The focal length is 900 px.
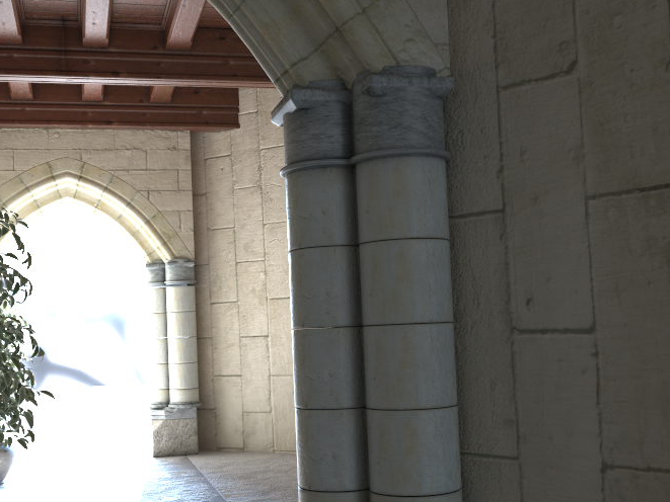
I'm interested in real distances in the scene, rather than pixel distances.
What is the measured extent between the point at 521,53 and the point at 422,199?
1.56 feet

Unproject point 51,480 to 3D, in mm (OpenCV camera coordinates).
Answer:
(-2173, 1756, 6724)

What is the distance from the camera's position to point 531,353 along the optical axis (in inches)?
95.2

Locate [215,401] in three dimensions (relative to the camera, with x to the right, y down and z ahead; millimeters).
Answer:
(-1102, 1386, 8177)

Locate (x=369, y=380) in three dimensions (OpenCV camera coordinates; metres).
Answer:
(0.10, 0.36, 2.49)

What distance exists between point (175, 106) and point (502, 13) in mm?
5897

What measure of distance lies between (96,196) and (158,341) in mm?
1420

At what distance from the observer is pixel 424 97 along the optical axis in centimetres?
251

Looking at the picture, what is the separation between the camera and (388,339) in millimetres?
2443

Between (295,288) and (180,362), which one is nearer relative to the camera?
(295,288)

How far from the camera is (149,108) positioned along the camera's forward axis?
801 centimetres

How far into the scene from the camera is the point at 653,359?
2.17 meters

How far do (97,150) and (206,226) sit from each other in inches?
46.7

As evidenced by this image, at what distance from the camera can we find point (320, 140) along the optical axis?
8.48 ft

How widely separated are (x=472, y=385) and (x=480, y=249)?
1.27 feet

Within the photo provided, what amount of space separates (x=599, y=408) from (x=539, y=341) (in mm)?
238

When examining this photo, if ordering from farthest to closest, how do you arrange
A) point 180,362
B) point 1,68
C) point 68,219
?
point 68,219 > point 180,362 > point 1,68

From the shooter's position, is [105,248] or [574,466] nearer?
[574,466]

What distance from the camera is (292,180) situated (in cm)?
264

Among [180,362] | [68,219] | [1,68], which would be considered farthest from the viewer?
[68,219]

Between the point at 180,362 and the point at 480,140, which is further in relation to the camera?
the point at 180,362

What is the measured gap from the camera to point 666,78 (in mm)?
2184

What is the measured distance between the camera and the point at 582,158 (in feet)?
7.66
